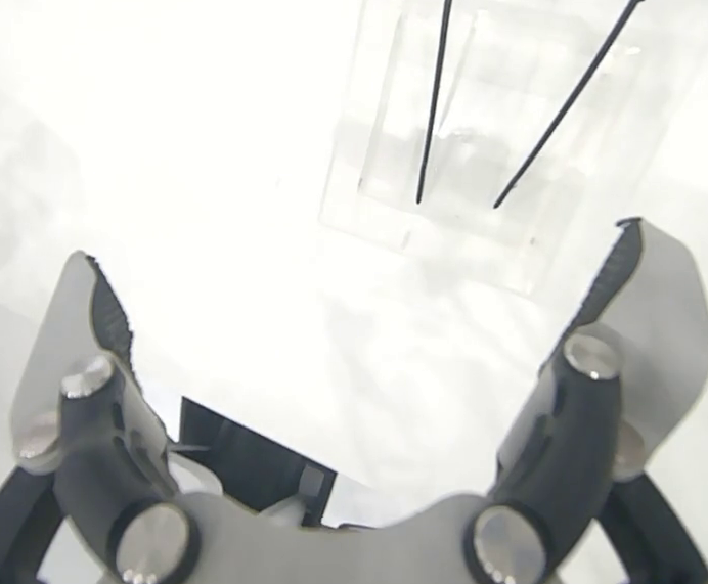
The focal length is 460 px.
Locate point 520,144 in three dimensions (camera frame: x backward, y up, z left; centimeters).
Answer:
(-18.6, 6.5, -7.2)

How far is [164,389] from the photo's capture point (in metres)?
0.365

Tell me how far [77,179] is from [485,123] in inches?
10.43

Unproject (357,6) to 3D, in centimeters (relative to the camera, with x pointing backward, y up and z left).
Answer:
(-18.4, 12.7, -0.2)

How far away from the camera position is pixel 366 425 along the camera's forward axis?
293mm

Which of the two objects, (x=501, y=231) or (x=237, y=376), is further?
(x=237, y=376)

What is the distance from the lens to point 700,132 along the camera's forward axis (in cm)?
15.8

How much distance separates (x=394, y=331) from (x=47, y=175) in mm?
256

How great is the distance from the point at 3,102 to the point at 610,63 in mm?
353

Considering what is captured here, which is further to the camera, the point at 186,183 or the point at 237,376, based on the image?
the point at 237,376

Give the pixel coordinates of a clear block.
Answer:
(505, 53)

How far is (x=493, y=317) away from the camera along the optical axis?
0.748 feet

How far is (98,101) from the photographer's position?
0.263 metres

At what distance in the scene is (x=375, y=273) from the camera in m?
0.244

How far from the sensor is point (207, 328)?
1.038ft

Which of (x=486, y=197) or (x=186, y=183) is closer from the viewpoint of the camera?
(x=486, y=197)

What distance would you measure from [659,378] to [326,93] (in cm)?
18.3

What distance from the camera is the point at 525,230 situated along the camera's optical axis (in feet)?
0.663
